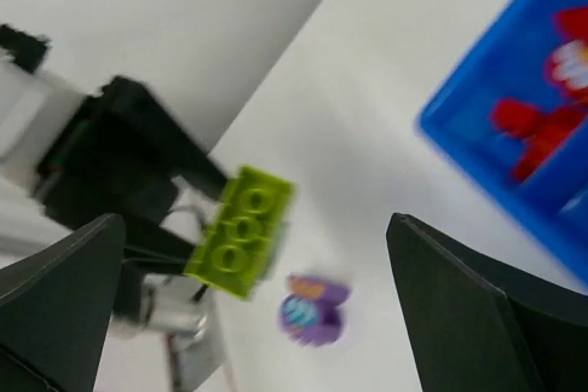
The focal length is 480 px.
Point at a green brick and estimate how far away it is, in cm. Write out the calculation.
Location: (230, 261)
Endpoints: (217, 286), (272, 175)
Size in pixels = √((272 − 217)² + (286 − 175)²) = 124 px
True size ≈ 6.3 cm
Depth = focal length × true size ÷ size in pixels = 480 × 6.3 ÷ 124 = 24.4 cm
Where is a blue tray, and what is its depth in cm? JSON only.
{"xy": [561, 202], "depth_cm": 32.7}
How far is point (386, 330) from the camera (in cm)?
42.4
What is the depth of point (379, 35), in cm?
56.4
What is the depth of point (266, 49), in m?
0.830
